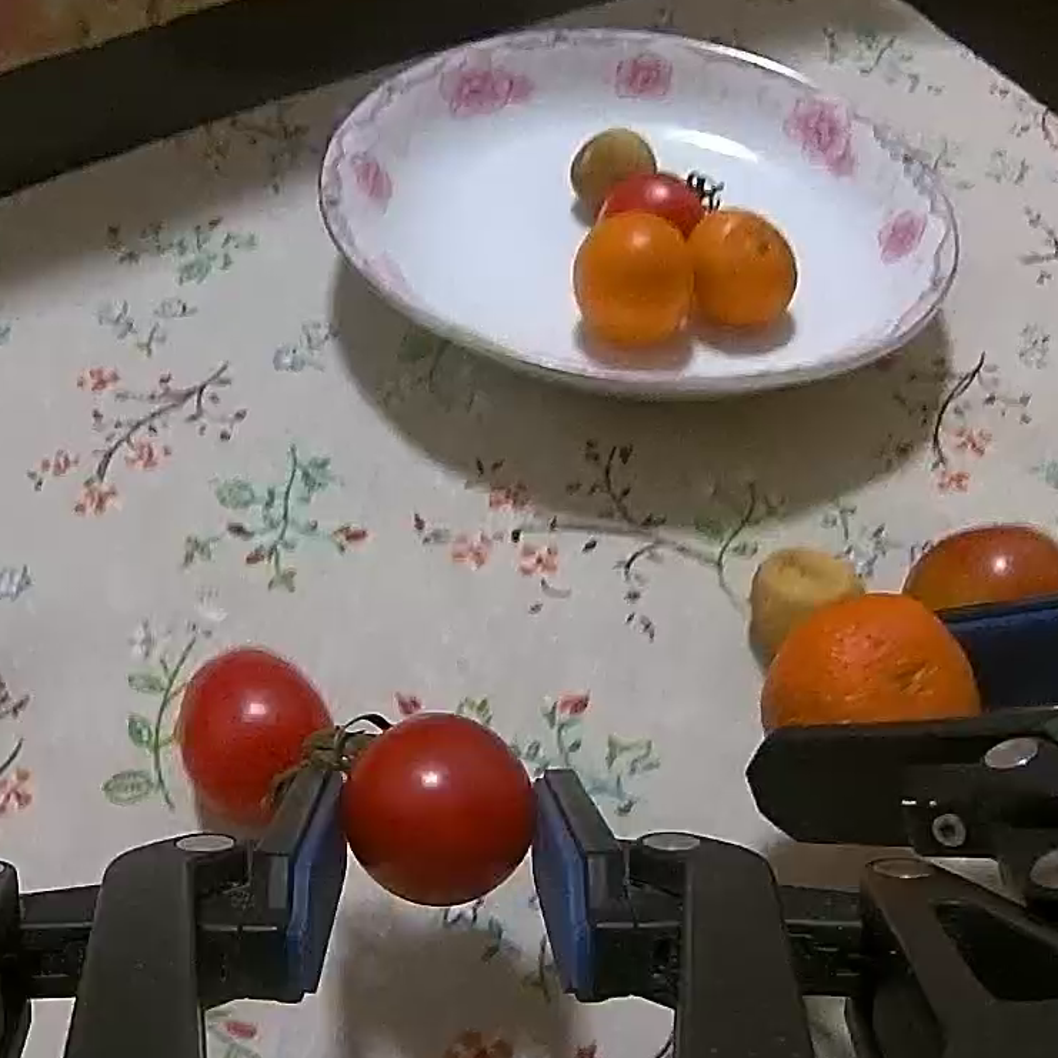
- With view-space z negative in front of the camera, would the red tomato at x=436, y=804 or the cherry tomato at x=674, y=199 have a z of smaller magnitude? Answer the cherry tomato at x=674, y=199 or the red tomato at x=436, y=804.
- The red tomato
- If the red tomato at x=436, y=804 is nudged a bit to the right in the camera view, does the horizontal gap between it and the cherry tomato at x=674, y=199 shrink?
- Yes
